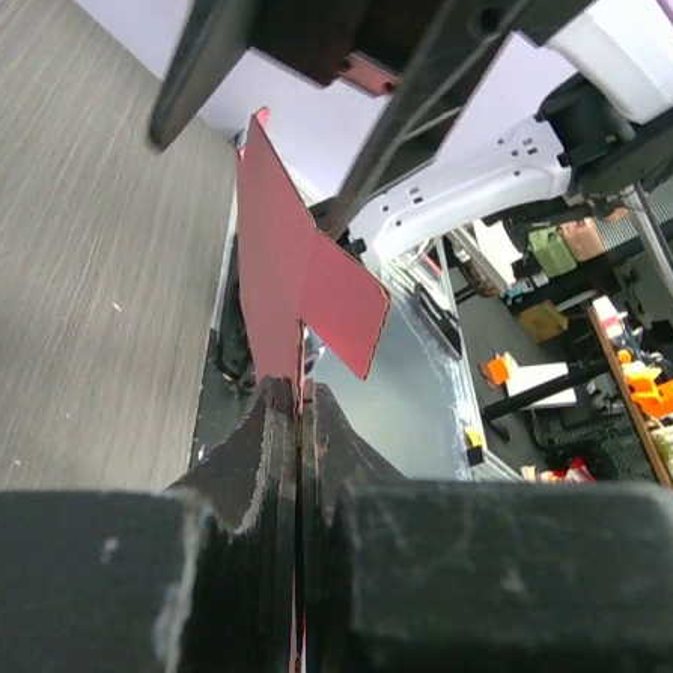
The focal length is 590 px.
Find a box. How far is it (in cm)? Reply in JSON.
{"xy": [542, 319], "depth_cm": 479.7}
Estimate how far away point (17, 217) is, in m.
0.446
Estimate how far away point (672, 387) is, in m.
2.777
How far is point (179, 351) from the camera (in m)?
0.520
